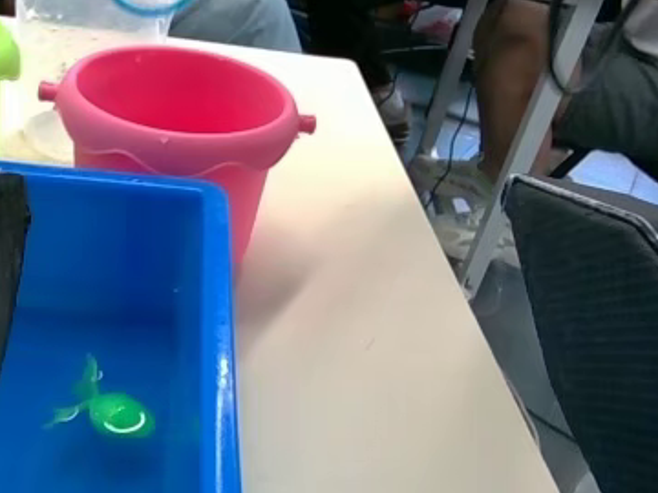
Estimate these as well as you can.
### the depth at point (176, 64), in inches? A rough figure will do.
Somewhere near 15 inches.

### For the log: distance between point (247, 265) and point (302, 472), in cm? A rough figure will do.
I'd say 14 centimeters.

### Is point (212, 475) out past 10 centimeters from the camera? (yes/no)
Yes.

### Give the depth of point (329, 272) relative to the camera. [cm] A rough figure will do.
Approximately 40 centimeters.

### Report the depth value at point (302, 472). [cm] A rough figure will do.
Somewhere near 27 centimeters.

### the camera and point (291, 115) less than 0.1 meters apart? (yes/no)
No.

